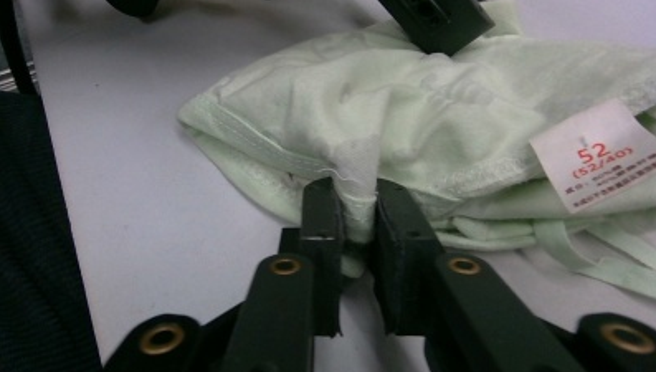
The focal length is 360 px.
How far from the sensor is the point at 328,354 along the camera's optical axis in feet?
0.315

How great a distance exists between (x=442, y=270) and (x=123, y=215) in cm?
10.0

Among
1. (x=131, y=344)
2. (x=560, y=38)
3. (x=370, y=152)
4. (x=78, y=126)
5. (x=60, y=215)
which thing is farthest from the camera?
(x=60, y=215)

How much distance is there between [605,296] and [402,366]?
2.06 inches

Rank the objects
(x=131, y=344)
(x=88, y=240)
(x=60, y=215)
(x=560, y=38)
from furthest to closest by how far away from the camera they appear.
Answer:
(x=60, y=215), (x=560, y=38), (x=88, y=240), (x=131, y=344)

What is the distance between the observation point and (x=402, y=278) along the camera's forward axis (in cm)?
7.0

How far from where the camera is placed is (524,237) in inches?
3.63

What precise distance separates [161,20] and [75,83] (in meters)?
0.048

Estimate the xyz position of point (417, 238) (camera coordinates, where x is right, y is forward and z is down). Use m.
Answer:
(0.017, 0.069, 0.010)

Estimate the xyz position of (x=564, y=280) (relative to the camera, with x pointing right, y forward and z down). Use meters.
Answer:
(0.059, 0.090, 0.024)

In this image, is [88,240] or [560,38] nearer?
[88,240]

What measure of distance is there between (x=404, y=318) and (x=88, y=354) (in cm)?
16.4

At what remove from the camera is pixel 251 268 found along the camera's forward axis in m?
0.106

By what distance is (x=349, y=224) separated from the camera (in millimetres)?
87

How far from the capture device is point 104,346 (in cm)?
9.5

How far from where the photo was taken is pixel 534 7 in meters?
0.171

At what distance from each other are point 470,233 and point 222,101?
0.076 metres

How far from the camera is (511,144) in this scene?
0.087m

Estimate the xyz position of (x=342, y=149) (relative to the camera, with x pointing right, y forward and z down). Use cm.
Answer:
(0.3, 8.6, -0.9)

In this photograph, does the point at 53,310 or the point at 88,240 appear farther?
the point at 53,310

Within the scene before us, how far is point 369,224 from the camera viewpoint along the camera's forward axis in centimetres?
8.6

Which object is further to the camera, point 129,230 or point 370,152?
point 129,230

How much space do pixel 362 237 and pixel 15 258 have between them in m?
0.196
